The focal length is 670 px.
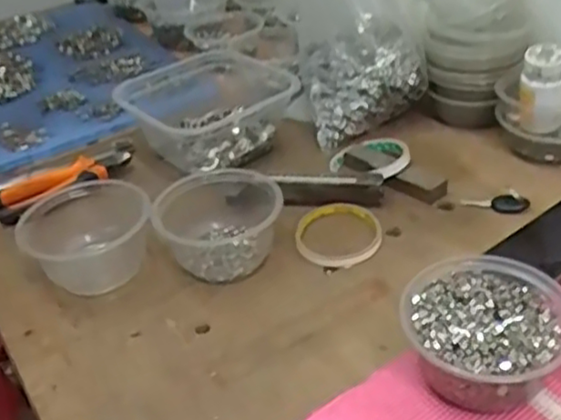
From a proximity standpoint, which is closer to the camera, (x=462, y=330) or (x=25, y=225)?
(x=462, y=330)

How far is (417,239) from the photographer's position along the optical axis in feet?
2.10

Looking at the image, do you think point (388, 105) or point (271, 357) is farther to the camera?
point (388, 105)

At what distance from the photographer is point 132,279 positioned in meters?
0.61

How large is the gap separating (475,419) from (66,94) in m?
0.71

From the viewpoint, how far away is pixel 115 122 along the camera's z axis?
0.85 metres

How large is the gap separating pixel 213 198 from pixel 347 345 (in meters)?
0.21

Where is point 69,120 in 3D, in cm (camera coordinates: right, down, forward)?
(-28.2, -12.0, 91.6)

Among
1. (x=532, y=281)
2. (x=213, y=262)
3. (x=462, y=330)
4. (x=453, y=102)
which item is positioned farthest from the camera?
(x=453, y=102)

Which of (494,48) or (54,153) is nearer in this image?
(494,48)

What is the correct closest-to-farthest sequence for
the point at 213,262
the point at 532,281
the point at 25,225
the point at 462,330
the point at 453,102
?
the point at 462,330 → the point at 532,281 → the point at 213,262 → the point at 25,225 → the point at 453,102

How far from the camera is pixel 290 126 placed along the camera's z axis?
79.7 centimetres

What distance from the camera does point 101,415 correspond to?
489 millimetres

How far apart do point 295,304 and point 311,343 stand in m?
0.04

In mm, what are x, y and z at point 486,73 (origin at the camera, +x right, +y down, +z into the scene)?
(236, -157, 763)

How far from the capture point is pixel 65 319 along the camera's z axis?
0.59 meters

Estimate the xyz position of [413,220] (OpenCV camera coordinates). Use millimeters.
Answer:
(131, 10, 661)

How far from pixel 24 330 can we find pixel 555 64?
55.2 centimetres

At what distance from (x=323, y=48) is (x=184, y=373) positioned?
45.9cm

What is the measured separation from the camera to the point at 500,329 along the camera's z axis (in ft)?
1.50

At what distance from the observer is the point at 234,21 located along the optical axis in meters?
1.08

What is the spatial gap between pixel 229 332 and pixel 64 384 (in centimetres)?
13.4

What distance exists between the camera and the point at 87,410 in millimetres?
498
